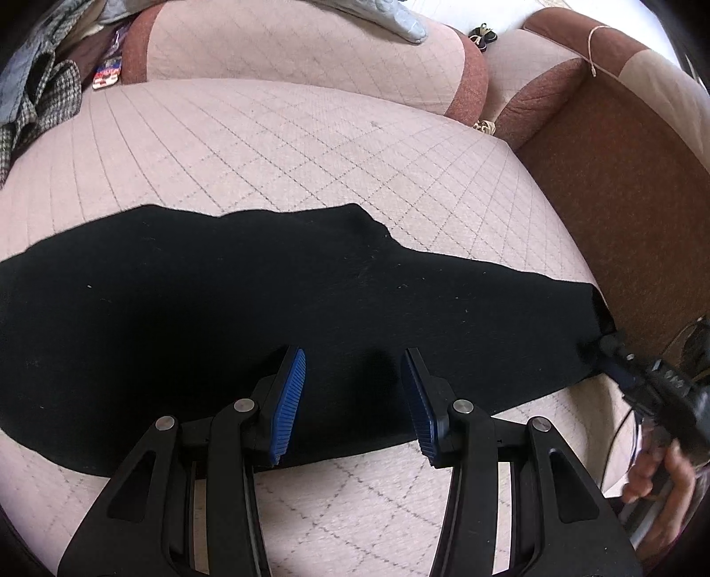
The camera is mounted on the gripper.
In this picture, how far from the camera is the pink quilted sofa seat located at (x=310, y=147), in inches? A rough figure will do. 10 inches
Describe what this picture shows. A piece of black clothing lies spread across a pale pink and brown sofa, with an open black gripper in front of it and a hand holding another black device at the right.
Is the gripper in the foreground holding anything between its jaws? No, its jaws are open and empty.
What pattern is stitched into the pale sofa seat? It has a quilted pattern of crisscrossing diamond-shaped lines.
